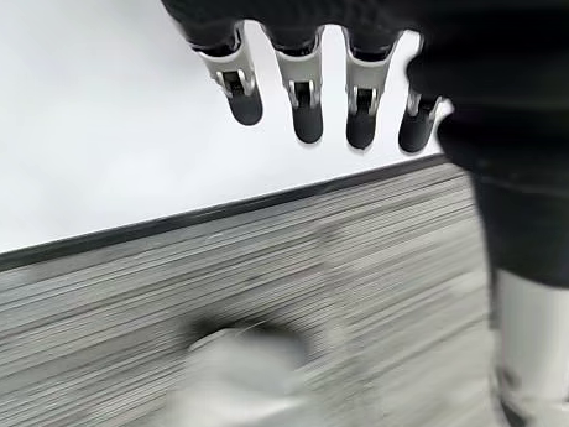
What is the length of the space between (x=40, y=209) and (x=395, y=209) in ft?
1.79

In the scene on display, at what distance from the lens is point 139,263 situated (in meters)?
0.57

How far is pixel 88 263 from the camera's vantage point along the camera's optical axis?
0.56 meters

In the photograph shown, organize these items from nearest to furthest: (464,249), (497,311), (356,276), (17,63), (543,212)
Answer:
(543,212), (497,311), (17,63), (356,276), (464,249)

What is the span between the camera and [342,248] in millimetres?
672

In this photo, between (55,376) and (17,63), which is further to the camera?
(55,376)

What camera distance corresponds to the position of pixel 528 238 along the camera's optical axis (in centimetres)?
6.1

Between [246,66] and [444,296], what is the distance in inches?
27.68

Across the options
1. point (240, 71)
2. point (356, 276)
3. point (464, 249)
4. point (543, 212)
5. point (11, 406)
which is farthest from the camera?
point (464, 249)

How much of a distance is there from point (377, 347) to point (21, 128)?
1.883 feet

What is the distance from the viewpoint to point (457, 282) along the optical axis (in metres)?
0.74

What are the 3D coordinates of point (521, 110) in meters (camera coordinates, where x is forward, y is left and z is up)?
(0.055, -0.036, 0.016)

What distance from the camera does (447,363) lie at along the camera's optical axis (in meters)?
0.70

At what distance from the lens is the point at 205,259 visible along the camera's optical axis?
23.62 inches

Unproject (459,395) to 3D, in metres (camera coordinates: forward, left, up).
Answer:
(0.695, -0.336, -0.350)

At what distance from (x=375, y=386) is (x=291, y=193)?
364 mm

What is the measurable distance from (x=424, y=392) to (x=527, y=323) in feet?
2.32

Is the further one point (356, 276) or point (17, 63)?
point (356, 276)

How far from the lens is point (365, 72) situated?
14.4 centimetres

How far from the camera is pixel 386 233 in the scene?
0.71 metres

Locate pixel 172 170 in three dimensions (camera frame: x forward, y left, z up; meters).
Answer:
(0.517, 0.139, 0.054)

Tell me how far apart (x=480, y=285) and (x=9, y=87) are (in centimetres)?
79.1

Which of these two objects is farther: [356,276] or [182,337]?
[356,276]
